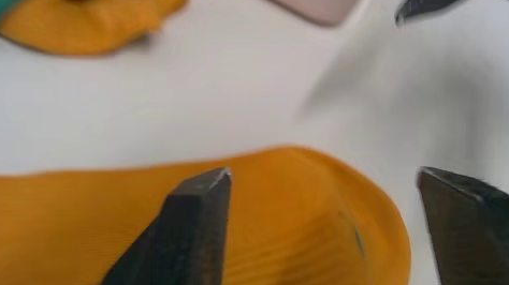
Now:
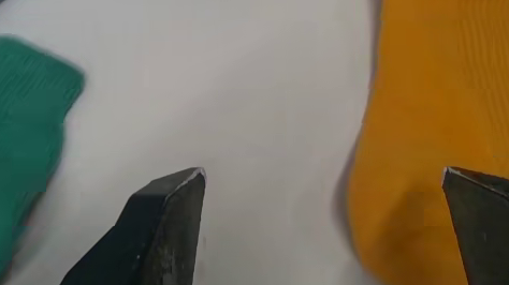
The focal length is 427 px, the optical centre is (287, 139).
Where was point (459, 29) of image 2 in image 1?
hidden
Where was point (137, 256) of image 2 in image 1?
on the gripper
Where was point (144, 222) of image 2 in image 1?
on the gripper
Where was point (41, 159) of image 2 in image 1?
out of view
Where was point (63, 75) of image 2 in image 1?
out of view
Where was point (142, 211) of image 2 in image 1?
on the gripper
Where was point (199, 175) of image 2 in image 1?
on the gripper
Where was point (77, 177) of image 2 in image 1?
out of view
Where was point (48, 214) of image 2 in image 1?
out of view
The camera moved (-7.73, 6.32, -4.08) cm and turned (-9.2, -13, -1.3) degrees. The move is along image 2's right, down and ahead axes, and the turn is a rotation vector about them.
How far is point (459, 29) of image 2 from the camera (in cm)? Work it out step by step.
In image 1: hidden, so can't triangulate
Depth ≈ 17.1 cm
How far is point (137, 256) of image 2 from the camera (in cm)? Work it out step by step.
In image 1: it moves with the camera, so can't triangulate
Depth ≈ 6.2 cm
